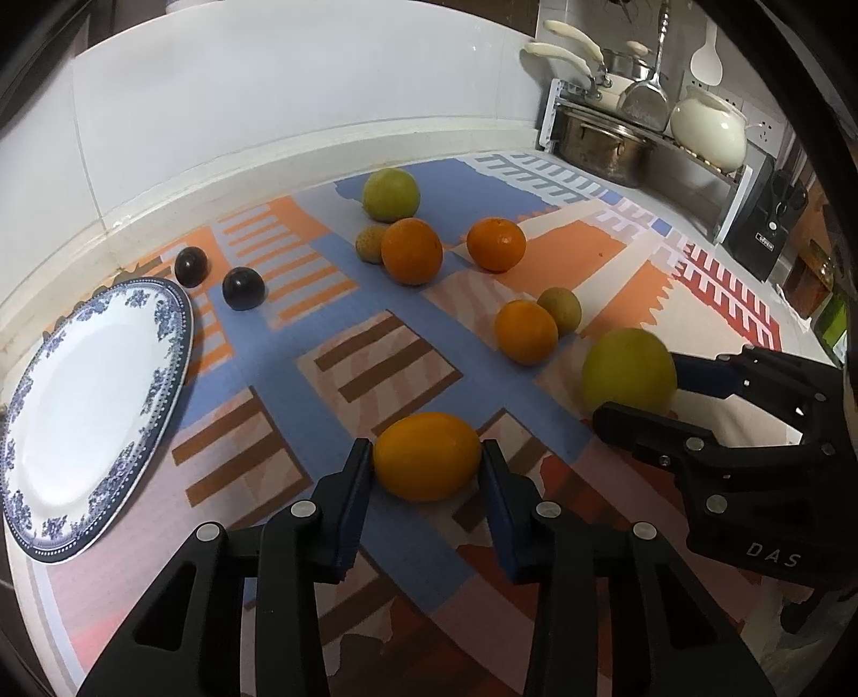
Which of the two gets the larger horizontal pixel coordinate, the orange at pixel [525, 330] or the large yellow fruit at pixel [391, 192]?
the orange
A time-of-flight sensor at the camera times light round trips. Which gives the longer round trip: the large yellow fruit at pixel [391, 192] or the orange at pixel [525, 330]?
the large yellow fruit
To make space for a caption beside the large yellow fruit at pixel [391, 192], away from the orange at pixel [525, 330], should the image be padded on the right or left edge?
left
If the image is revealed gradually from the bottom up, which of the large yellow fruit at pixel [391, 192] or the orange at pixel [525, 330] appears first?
the orange
